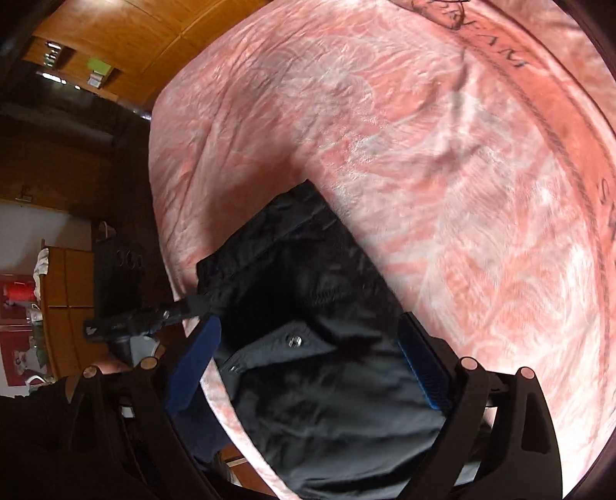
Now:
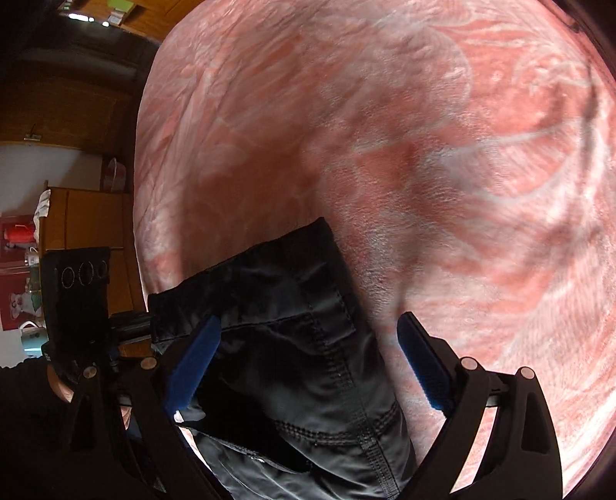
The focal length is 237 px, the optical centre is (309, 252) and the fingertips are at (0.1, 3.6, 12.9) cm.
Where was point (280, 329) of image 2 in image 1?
[298, 231]
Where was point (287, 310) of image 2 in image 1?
[300, 220]
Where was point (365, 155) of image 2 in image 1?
[325, 152]
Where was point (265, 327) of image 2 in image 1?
[287, 236]
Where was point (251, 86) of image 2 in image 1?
[252, 128]
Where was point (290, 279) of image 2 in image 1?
[298, 203]
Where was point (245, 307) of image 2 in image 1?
[275, 230]
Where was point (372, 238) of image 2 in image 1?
[337, 191]
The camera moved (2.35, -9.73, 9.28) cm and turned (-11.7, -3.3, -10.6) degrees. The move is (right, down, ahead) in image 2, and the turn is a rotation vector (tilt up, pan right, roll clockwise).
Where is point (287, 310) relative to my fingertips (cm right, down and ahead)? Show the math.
Match in image 1: (300, 220)
Lens distortion: small
Corrected for the turn = (300, 220) rotated by (11.7, 3.3, 10.6) degrees = (324, 169)
Shift in y = 169 - 310 = -141 px
Pixels from centre = 169 - 252 = -83 px
Depth = (focal length * move down - pixels from centre * move ahead) / shift = (237 * (-9.73) - (-83) * 9.28) / (-141) = (-2306.01 - (-770.24)) / (-141) = -1535.77 / (-141) = 10.9 cm
Right of the camera = (x - centre x) * depth / focal length = (287 - 309) * 10.9 / 237 = -1.0 cm
Down from the camera = (y - centre y) * depth / focal length = (310 - 252) * 10.9 / 237 = 2.7 cm
Offset = (right, down, depth) - fingertips = (-1.0, 2.7, 10.9) - (0.1, 3.6, 12.9) = (-1.1, -0.9, -2.0) cm
Would closing now pinch that exact spot? maybe
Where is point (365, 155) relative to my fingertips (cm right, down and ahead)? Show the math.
Match in image 1: (325, 152)
Lens distortion: too large to triangulate
Depth by eye: about 12.8 cm
Right of the camera: about 3.3 cm
Down from the camera: about -5.7 cm
Offset = (right, down, depth) - fingertips = (3.3, -5.7, 12.8) - (0.1, 3.6, 12.9) = (3.2, -9.3, -0.1) cm
Would closing now pinch that exact spot? no
